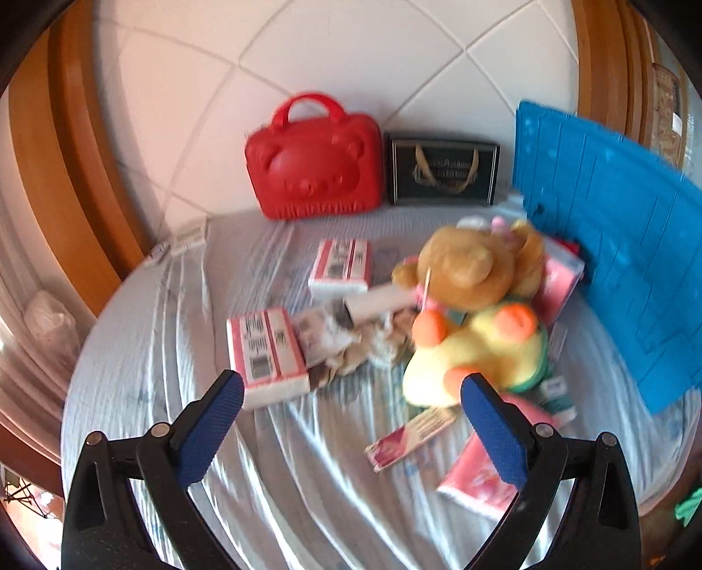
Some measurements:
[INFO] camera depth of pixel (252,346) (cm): 30.4
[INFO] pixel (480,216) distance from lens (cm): 57.3
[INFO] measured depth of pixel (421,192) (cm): 59.8
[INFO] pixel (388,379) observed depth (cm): 31.4
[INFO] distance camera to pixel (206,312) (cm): 41.9
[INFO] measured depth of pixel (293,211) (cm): 58.0
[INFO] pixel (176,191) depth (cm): 63.2
